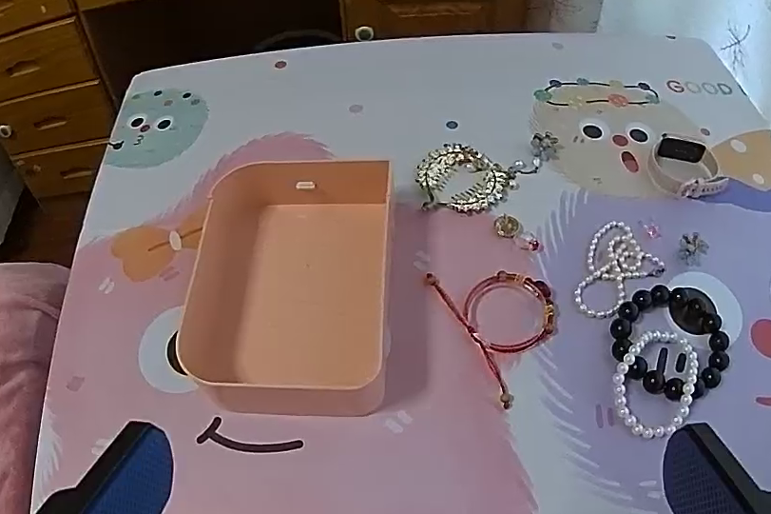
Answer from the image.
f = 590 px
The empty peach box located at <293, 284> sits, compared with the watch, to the left in the photo.
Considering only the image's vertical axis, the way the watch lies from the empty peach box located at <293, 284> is up.
